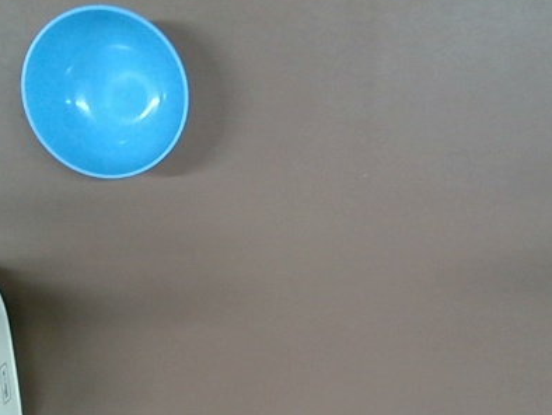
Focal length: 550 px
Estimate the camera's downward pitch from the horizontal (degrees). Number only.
78
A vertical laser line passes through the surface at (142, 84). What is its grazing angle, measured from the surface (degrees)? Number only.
86
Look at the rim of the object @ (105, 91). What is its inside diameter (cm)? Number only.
12.7
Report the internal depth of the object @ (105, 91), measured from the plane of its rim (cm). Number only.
5.1
